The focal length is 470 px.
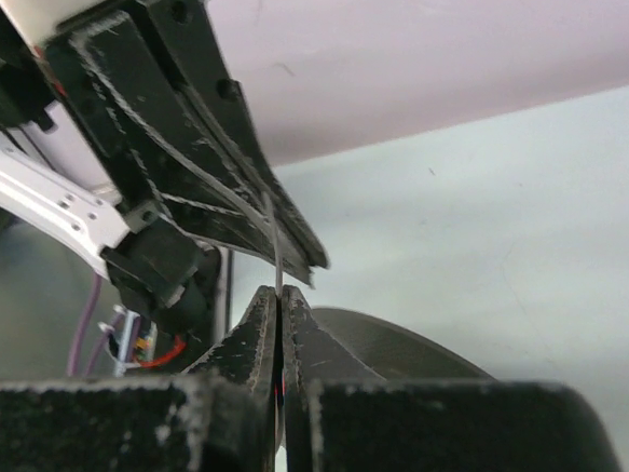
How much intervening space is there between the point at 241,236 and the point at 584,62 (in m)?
0.692

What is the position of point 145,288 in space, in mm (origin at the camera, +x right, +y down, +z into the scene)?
(-160, 50, 426)

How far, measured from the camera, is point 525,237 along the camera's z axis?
52.7cm

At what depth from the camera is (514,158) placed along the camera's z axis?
61.0cm

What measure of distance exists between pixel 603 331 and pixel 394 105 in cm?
42.5

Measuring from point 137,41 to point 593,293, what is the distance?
468 millimetres

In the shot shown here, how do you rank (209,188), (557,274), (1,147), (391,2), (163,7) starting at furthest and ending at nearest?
(391,2), (557,274), (1,147), (209,188), (163,7)

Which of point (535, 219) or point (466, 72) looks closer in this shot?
point (535, 219)

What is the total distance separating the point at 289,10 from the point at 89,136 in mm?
491

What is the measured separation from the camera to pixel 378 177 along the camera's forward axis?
0.641 m

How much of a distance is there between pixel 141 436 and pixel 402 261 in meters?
0.521

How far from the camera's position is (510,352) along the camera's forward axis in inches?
17.47

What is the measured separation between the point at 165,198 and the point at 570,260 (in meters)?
0.438

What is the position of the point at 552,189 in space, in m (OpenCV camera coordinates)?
(0.279, -0.054, 0.564)

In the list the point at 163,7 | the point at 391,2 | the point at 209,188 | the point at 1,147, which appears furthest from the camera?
the point at 391,2

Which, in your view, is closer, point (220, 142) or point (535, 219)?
point (220, 142)

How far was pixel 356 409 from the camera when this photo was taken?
0.033m

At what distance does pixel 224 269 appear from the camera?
590 millimetres

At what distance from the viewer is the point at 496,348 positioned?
1.472ft

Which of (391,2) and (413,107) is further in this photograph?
(413,107)

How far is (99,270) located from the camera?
44.6cm

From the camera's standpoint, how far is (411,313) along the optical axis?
19.41 inches

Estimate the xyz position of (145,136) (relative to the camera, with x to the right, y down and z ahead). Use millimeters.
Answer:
(-72, -42, 193)
